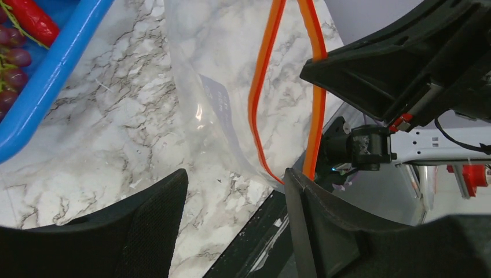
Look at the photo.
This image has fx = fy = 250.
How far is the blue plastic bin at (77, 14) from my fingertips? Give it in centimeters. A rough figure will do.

approx. 18 cm

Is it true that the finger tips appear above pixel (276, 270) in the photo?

yes

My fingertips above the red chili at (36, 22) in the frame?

no

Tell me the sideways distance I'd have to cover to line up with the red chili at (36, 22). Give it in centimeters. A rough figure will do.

21 cm left

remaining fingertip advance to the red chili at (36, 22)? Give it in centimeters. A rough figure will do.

approx. 18 cm

